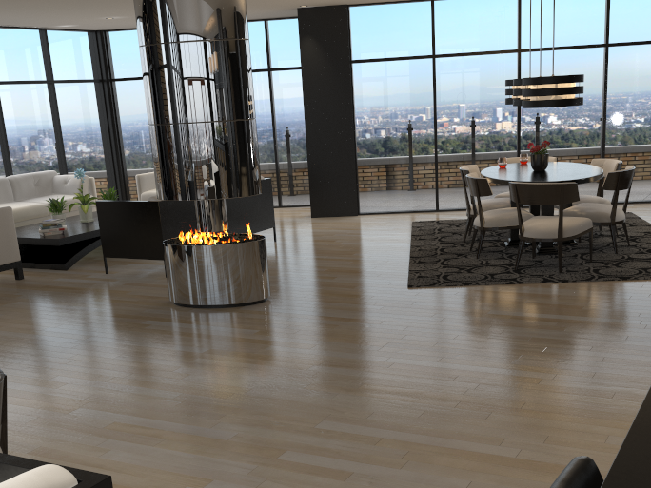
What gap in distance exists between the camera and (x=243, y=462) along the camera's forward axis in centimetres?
387

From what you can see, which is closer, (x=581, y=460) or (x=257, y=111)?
(x=581, y=460)

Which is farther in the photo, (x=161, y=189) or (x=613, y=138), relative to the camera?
(x=613, y=138)

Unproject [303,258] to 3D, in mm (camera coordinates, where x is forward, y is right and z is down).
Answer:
(8926, -235, 155)

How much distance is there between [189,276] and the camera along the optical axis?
694 cm

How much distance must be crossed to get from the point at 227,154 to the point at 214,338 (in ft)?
5.01

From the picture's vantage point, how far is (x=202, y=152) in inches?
264

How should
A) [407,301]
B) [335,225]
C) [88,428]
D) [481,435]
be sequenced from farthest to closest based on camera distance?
[335,225] > [407,301] > [88,428] > [481,435]

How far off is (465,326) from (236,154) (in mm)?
2272

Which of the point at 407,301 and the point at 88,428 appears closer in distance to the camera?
the point at 88,428

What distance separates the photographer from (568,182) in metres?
7.73

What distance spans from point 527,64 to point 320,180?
311 centimetres

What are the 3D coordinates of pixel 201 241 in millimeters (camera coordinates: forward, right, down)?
(6996, -1022, -18)

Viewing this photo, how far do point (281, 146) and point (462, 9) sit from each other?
134 inches

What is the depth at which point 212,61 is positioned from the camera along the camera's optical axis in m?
6.60

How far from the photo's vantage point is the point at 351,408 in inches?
177

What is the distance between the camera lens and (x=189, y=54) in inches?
259

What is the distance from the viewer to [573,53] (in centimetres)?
1119

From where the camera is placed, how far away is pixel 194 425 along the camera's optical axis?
438cm

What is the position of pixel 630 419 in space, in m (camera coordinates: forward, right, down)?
(4.10, 1.52, 0.87)

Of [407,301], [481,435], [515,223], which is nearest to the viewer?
[481,435]

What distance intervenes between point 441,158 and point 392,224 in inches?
53.8

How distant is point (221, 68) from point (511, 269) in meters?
3.11
